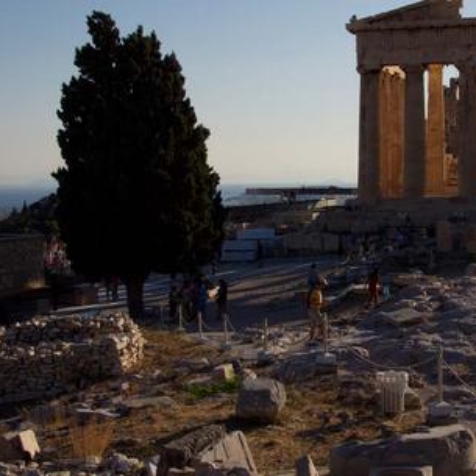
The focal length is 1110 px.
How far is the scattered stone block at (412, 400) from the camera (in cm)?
1628.1
